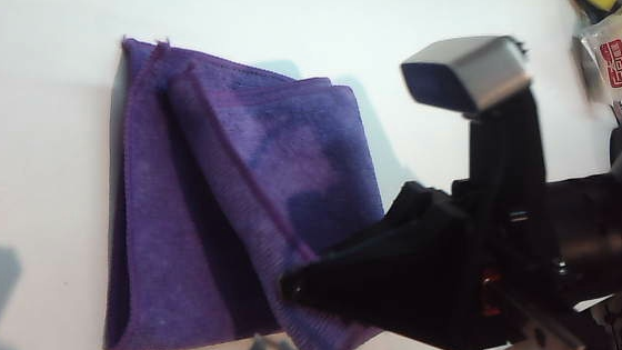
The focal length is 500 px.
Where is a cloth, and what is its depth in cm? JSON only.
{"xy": [247, 166], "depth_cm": 25.2}
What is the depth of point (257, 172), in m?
0.262
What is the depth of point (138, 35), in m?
0.251
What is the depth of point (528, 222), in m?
0.219
